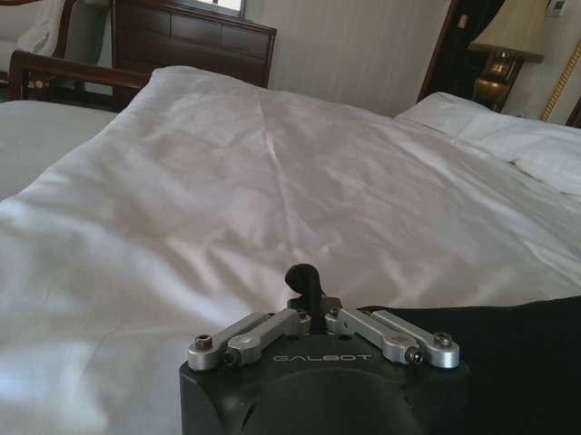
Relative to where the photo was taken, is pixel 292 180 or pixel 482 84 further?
pixel 482 84

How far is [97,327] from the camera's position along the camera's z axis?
22.2 centimetres

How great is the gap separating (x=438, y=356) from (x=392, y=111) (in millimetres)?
3791

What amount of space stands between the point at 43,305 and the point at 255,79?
9.323 feet

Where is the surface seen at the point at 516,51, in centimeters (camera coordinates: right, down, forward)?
(131.7, -100.6, 209.6)

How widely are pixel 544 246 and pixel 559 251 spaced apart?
0.069 ft

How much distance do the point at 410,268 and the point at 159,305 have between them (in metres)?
0.264

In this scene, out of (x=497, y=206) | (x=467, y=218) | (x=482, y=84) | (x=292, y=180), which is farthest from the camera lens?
(x=482, y=84)

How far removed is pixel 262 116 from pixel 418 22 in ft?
10.268

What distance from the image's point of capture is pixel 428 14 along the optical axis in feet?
10.645

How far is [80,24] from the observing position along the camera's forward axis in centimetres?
233.8

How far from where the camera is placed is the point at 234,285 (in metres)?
0.282

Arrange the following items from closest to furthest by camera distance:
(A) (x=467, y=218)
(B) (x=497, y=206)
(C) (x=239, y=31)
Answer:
(A) (x=467, y=218)
(B) (x=497, y=206)
(C) (x=239, y=31)

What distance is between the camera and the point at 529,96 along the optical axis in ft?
7.518

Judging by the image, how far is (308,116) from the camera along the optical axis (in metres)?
1.012

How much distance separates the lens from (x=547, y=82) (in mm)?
2176

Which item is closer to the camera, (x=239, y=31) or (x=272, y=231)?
(x=272, y=231)

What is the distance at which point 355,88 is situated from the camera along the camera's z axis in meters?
3.440

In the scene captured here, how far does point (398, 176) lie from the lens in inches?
25.81

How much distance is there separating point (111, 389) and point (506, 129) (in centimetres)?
125.8

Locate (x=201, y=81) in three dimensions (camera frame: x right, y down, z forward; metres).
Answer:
(-0.300, -0.468, 1.184)

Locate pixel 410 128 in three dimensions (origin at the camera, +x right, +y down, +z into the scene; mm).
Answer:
(430, -343, 1305)

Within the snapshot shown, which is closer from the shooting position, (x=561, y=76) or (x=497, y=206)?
(x=497, y=206)
